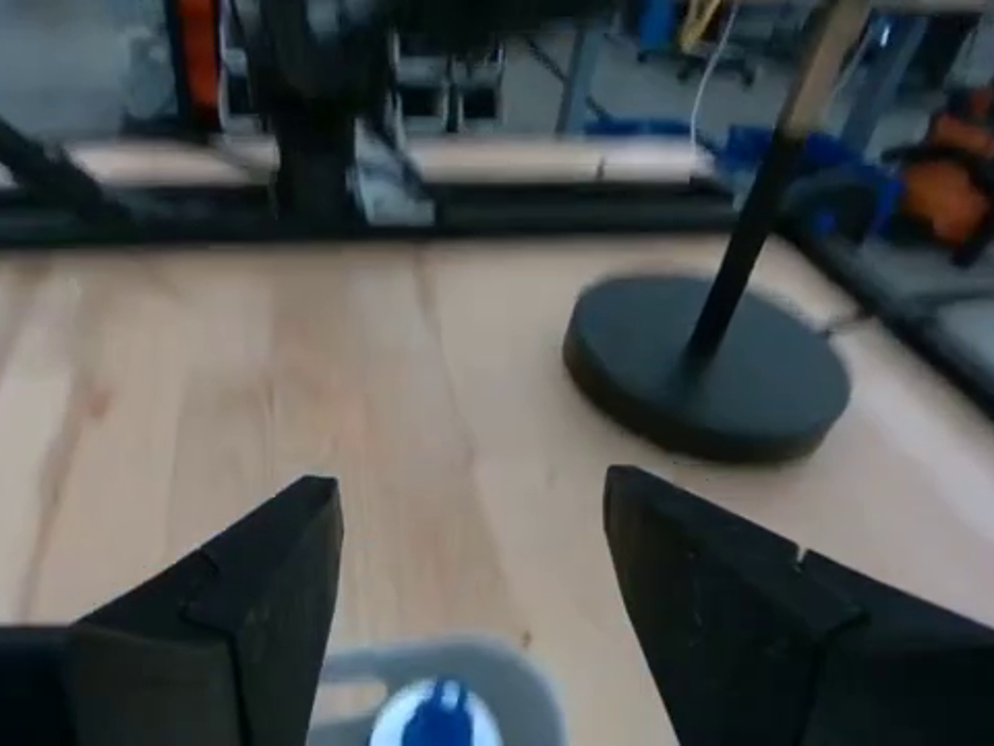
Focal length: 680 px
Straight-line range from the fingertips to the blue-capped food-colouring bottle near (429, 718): 2 in.
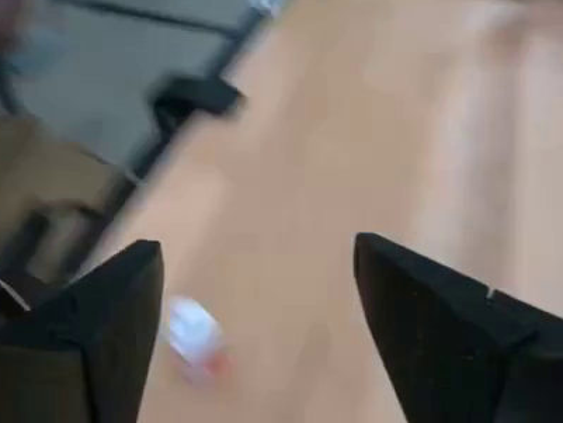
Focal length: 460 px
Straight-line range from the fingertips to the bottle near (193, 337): 3 in.
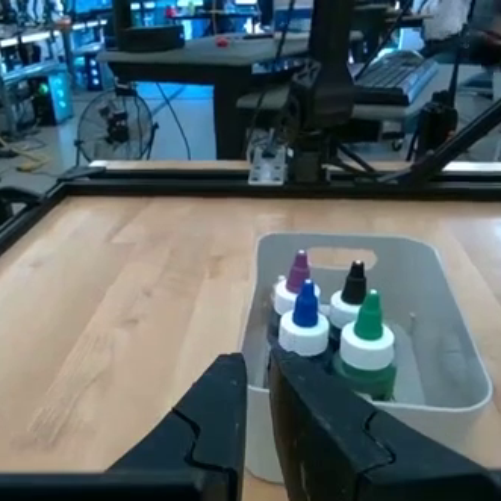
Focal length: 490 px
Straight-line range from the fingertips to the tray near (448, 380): 10 in.
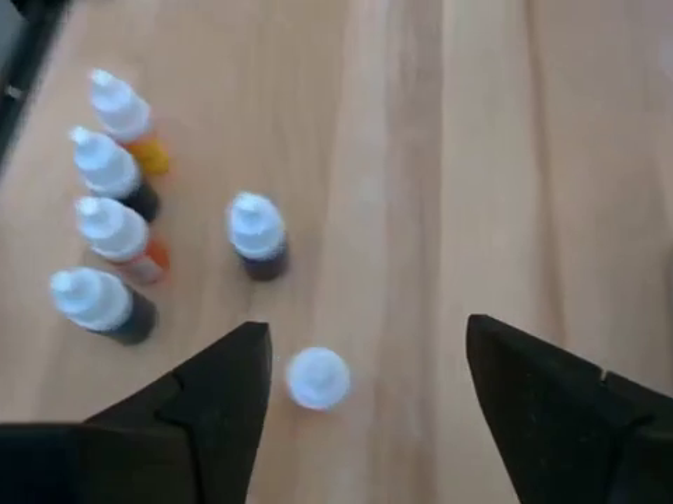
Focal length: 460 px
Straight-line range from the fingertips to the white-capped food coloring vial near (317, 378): 1 in.
